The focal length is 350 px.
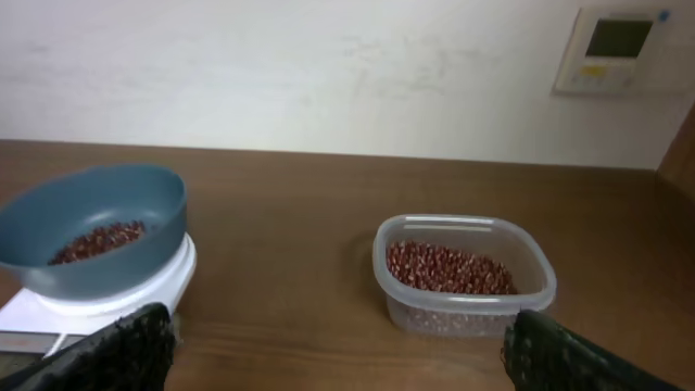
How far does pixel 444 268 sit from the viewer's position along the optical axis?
364mm

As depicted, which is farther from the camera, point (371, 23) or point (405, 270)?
point (371, 23)

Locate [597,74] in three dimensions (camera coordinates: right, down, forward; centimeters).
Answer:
(40.5, -19.3, 55.7)

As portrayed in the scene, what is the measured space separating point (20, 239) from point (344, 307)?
32.2 centimetres

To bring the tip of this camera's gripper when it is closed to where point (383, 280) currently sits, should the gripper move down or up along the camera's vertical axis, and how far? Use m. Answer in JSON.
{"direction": "down", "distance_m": 0.040}

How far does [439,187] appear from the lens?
58.2 cm

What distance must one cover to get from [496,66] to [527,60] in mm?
47

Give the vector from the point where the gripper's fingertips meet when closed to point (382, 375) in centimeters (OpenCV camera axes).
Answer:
(3.4, 12.4, 21.4)

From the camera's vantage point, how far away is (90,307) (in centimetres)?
31.7

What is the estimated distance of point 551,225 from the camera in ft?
1.644

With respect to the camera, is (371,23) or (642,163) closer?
(371,23)

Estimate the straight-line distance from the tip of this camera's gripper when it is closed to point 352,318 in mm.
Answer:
278

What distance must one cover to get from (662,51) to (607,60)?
79 mm

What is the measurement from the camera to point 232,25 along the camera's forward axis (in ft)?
1.827

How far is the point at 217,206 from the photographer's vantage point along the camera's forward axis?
1.688 ft

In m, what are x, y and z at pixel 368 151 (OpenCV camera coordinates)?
(0.046, -0.082, 0.665)

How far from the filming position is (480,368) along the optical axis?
0.316 meters

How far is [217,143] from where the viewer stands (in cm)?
67.2

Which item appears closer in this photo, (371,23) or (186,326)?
(186,326)

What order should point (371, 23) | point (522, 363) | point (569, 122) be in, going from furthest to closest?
point (569, 122) > point (371, 23) > point (522, 363)

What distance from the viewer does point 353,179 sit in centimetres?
59.0

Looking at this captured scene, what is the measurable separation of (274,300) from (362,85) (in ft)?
1.272

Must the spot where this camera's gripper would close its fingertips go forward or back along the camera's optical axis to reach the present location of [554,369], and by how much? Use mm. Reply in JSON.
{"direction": "back", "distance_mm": 19}

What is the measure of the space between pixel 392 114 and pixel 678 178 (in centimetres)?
51.4

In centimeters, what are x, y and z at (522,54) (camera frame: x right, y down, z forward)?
(28.5, -22.4, 55.9)

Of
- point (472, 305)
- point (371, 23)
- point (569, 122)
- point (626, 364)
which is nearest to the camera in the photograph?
point (626, 364)

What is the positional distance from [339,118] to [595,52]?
0.417m
